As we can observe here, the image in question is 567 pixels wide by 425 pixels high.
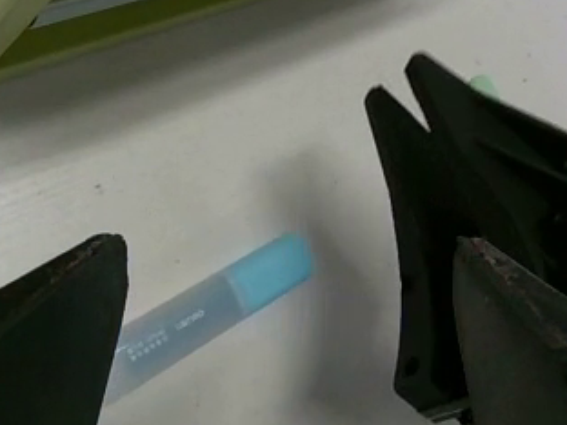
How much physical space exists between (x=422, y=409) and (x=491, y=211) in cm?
7.7

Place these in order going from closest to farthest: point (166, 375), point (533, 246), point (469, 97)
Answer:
1. point (533, 246)
2. point (469, 97)
3. point (166, 375)

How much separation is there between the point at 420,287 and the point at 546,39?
13.18 inches

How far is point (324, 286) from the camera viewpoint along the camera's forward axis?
359 millimetres

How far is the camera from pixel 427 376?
254 mm

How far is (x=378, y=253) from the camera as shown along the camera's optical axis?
38.5 cm

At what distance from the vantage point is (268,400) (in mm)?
330

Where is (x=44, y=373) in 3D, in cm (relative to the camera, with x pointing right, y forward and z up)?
(-3.5, 10.9, -2.4)

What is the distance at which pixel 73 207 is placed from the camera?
0.951 feet

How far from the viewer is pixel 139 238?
304 millimetres

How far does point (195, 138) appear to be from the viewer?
0.33 m

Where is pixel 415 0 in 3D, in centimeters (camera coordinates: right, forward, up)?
(8.3, 43.8, 13.3)

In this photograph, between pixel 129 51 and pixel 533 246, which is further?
pixel 129 51

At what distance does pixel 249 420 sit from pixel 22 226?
13.0cm

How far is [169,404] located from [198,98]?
0.14 metres

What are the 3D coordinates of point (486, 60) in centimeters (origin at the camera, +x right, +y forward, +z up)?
(13.7, 47.2, 10.3)

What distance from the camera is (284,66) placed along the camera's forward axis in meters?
0.37

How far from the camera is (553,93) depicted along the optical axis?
51.4 cm

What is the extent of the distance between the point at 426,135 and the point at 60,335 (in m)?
0.20

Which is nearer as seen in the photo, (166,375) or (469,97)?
(469,97)

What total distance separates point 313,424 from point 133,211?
0.434 feet

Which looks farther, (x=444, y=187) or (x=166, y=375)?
(x=166, y=375)

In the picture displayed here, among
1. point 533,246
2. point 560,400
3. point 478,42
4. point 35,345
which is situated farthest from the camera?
point 478,42
